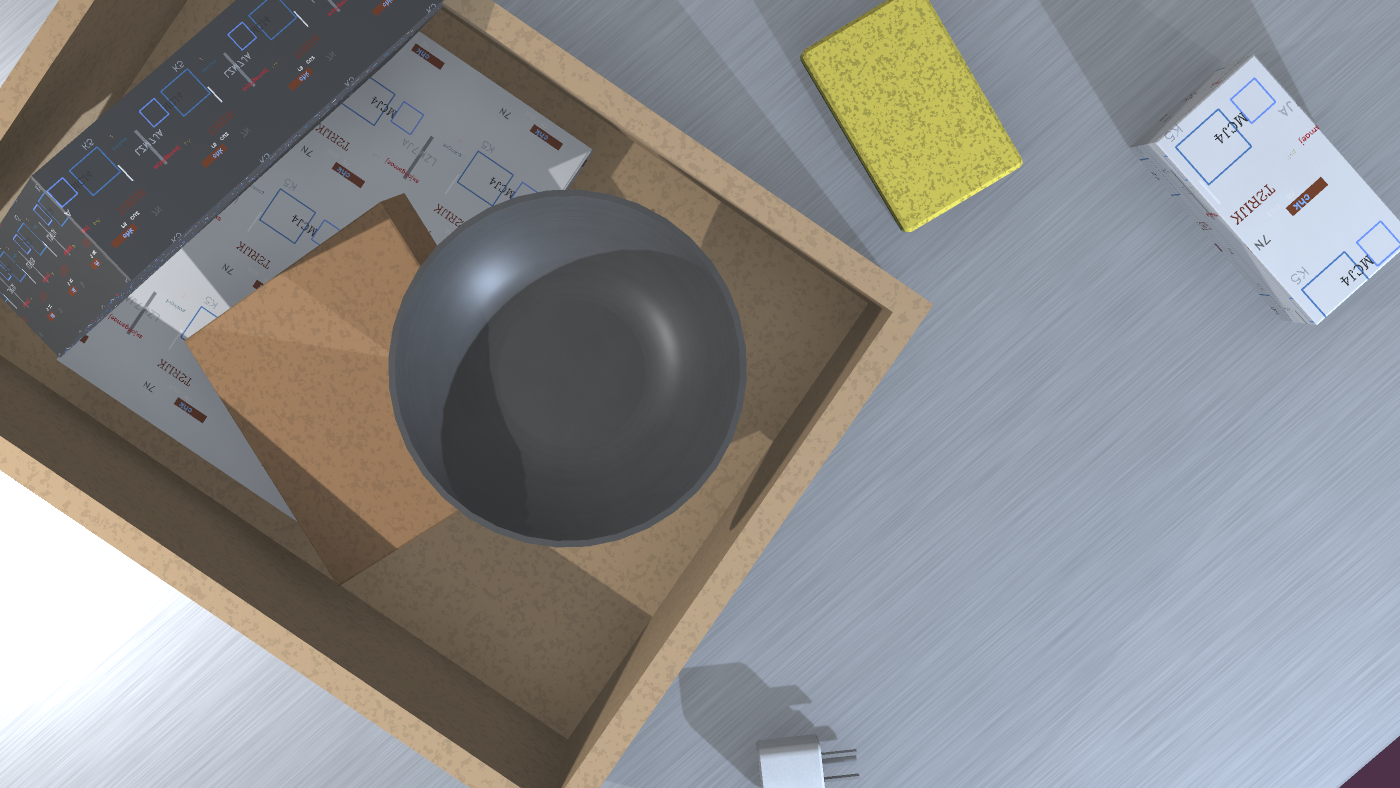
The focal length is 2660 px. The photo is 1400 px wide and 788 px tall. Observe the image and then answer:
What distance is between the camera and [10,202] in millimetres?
1283

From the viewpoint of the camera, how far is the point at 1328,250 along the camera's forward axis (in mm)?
1291

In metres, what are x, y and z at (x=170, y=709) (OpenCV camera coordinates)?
(-0.274, 0.164, 1.381)

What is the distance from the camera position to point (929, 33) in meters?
1.335

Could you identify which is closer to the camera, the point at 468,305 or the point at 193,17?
the point at 468,305

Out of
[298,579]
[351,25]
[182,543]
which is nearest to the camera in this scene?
[351,25]

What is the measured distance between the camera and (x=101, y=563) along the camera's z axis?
1376 mm

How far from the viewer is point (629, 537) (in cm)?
137.3

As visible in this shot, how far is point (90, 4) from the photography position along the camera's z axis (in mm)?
1191

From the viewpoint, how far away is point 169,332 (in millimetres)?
1340

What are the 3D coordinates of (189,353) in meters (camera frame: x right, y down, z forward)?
(-0.257, -0.020, 1.341)

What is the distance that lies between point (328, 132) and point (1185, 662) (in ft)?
1.695

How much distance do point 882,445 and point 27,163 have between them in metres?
0.449

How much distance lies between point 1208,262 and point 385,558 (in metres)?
0.450

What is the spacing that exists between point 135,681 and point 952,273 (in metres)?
0.472

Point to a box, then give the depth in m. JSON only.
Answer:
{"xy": [1271, 191], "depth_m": 1.289}

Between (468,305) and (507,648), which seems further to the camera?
(507,648)

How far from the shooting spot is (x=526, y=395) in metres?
1.255

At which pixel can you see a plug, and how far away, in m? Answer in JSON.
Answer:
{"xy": [799, 762], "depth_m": 1.351}
